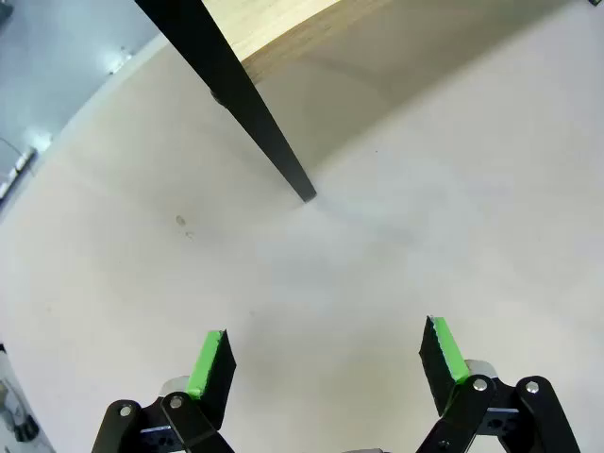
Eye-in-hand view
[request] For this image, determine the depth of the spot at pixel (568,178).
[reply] 21.4cm.
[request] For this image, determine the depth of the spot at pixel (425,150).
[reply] 23.5cm.
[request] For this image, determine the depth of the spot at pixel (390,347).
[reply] 22.4cm.
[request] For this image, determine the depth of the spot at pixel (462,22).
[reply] 24.0cm.
